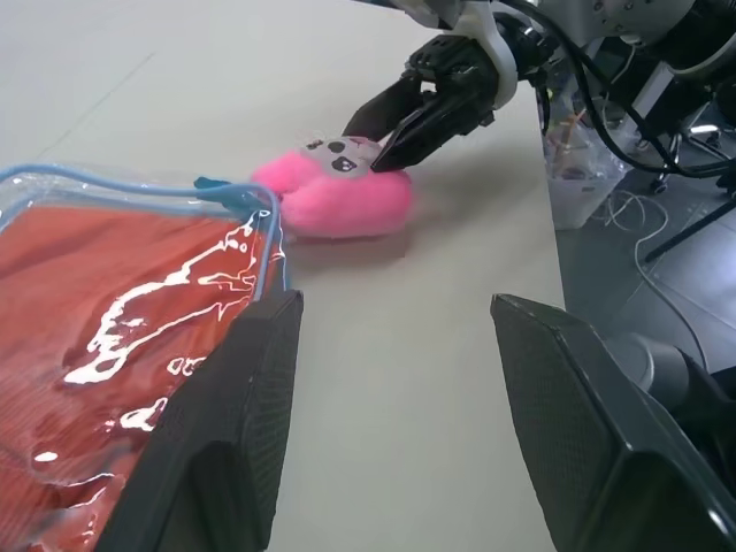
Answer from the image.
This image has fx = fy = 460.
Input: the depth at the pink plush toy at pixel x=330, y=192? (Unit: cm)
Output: ~27.5 centimeters
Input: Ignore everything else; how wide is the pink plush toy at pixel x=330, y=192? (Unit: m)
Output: ~0.086 meters
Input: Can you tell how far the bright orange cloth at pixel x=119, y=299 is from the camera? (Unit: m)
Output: ~0.218 meters
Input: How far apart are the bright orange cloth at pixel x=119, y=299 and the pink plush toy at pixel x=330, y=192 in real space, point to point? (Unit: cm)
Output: ~12.9 centimeters
